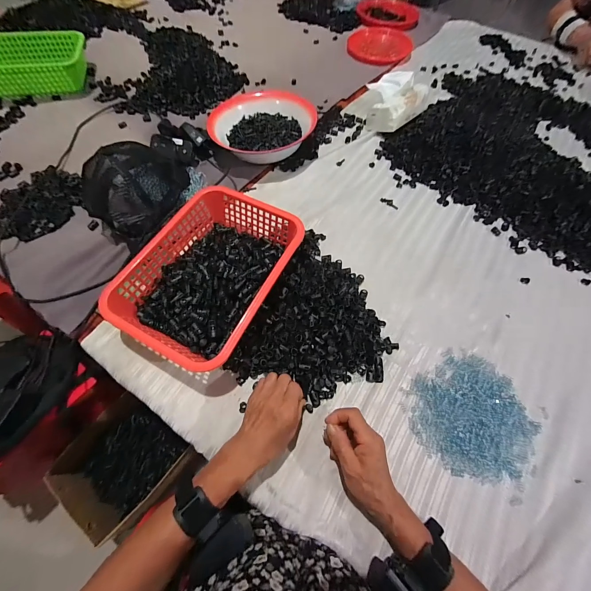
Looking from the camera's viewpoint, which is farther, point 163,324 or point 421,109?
point 421,109

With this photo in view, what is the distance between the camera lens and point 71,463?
0.689 metres

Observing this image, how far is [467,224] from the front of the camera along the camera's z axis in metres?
0.598

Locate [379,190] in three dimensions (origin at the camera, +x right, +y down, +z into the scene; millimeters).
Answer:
(193, -242, 643)

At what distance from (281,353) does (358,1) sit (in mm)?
1484

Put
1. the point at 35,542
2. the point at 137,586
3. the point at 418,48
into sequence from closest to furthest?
the point at 137,586 → the point at 418,48 → the point at 35,542

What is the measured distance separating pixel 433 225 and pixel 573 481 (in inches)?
18.54

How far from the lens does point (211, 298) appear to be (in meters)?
0.466

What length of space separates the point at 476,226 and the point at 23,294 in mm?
879

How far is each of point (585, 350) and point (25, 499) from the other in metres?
1.277

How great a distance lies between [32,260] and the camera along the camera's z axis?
0.514 m

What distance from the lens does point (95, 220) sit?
1.850ft

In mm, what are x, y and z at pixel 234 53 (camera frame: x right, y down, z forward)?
(-202, -803, 927)

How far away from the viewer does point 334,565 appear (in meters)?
0.302

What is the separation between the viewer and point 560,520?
377 mm

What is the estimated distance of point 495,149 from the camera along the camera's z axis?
62.7cm

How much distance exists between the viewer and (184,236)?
506 mm

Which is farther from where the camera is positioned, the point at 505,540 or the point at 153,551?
the point at 505,540

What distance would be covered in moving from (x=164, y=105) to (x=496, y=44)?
1.189 meters

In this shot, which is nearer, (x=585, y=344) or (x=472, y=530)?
(x=472, y=530)

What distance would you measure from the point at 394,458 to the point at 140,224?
0.578m

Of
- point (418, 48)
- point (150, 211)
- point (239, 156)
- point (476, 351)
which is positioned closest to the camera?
point (476, 351)

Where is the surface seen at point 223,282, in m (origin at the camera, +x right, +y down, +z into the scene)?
(-0.124, -0.023, 0.483)
